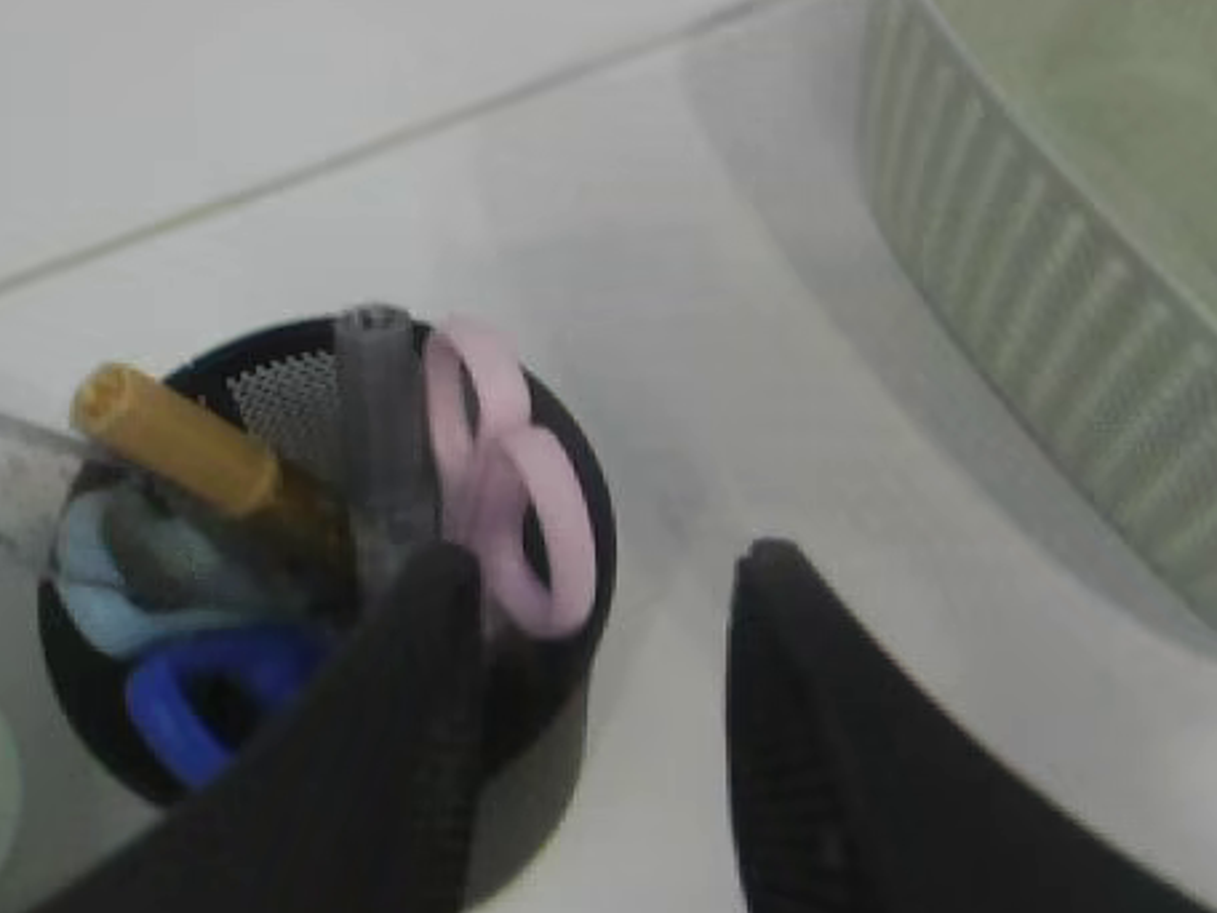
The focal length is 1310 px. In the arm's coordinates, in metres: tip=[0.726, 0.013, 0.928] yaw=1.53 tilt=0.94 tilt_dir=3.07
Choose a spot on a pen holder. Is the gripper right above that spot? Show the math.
Pen holder: pixel (529, 716)
Going straight down, the gripper lands at: (557, 909)
Error right in the picture ≈ -0.006 m
Error up in the picture ≈ 0.011 m
Picture right, in the arm's axes = (cos(yaw), sin(yaw)) = (cos(1.53), sin(1.53)) = (0.041, 0.999)
Picture up, in the arm's axes = (-sin(yaw), cos(yaw)) = (-0.999, 0.041)
Move = error right × picture right + error up × picture up = -0.006 × (0.041, 0.999) + 0.011 × (-0.999, 0.041) = (-0.011, -0.006) m
Target = tip + move = (0.726, 0.013) + (-0.011, -0.006) = (0.715, 0.007) m
Distance to move = √((-0.011)² + (-0.006)²) = 0.013 m
Lined up (within 0.02 m)? 0.013 < 0.02, so yes
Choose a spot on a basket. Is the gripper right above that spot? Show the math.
Basket: pixel (1060, 225)
Going straight down, the gripper lands at: (557, 909)
Error right in the picture ≈ 0.095 m
Error up in the picture ≈ 0.115 m
Picture right, in the arm's axes = (cos(yaw), sin(yaw)) = (cos(1.53), sin(1.53)) = (0.041, 0.999)
Picture up, in the arm's axes = (-sin(yaw), cos(yaw)) = (-0.999, 0.041)
Move = error right × picture right + error up × picture up = 0.095 × (0.041, 0.999) + 0.115 × (-0.999, 0.041) = (-0.111, 0.100) m
Target = tip + move = (0.726, 0.013) + (-0.111, 0.100) = (0.615, 0.113) m
Distance to move = √((-0.111)² + 0.100²) = 0.149 m
Lined up (within 0.02 m)? 0.149 ≥ 0.02, so no
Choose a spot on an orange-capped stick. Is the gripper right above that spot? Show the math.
Orange-capped stick: pixel (182, 455)
Going straight down, the gripper lands at: (557, 909)
Error right in the picture ≈ -0.059 m
Error up in the picture ≈ 0.045 m
Picture right, in the arm's axes = (cos(yaw), sin(yaw)) = (cos(1.53), sin(1.53)) = (0.041, 0.999)
Picture up, in the arm's axes = (-sin(yaw), cos(yaw)) = (-0.999, 0.041)
Move = error right × picture right + error up × picture up = -0.059 × (0.041, 0.999) + 0.045 × (-0.999, 0.041) = (-0.047, -0.057) m
Target = tip + move = (0.726, 0.013) + (-0.047, -0.057) = (0.679, -0.044) m
Distance to move = √((-0.047)² + (-0.057)²) = 0.074 m
Lined up (within 0.02 m)? 0.074 ≥ 0.02, so no
